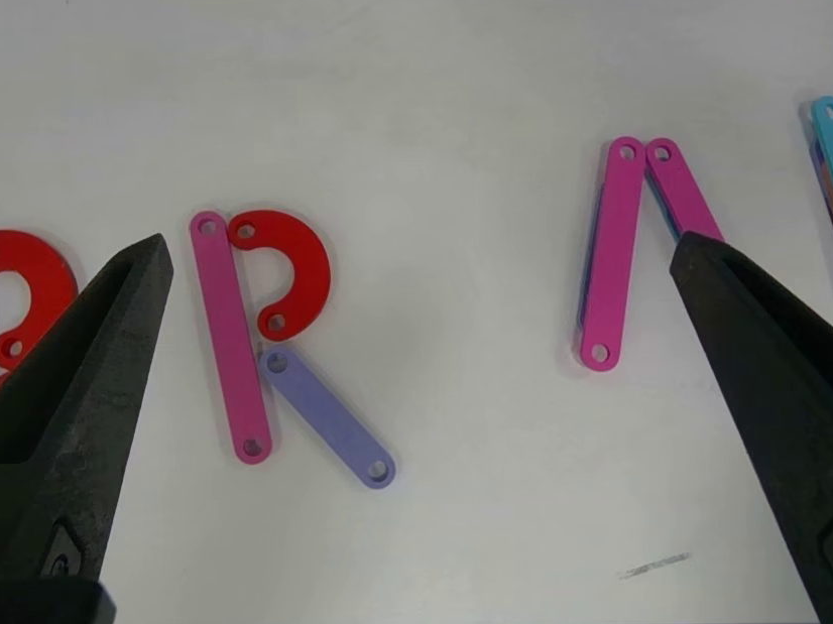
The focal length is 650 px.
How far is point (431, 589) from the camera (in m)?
0.307
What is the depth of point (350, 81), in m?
0.373
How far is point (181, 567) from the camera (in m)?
0.302
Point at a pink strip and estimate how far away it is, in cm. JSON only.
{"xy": [215, 262], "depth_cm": 33.4}
